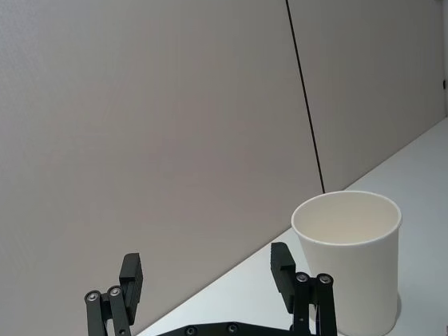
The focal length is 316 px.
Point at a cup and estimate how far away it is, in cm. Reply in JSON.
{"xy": [348, 262], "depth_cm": 24.5}
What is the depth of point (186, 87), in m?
0.374
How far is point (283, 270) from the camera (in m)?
0.154
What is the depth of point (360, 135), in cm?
55.5
